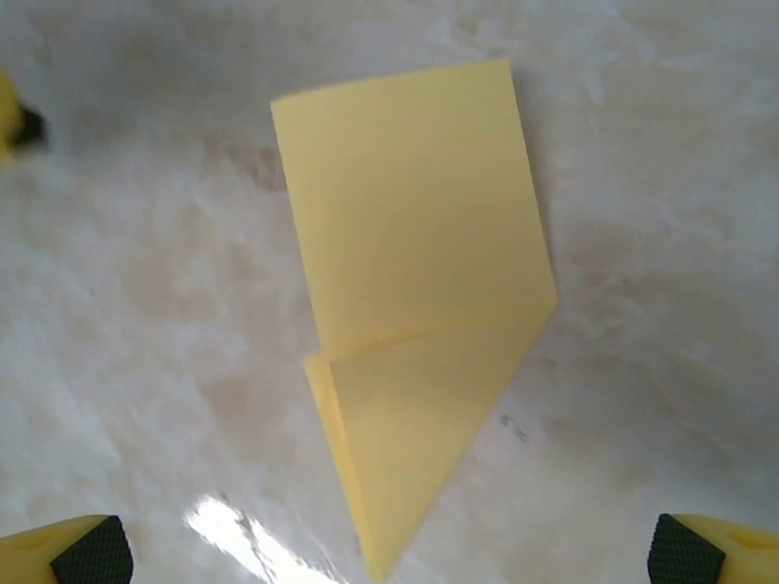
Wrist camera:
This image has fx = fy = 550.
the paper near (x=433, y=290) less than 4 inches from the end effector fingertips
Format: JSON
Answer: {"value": false}
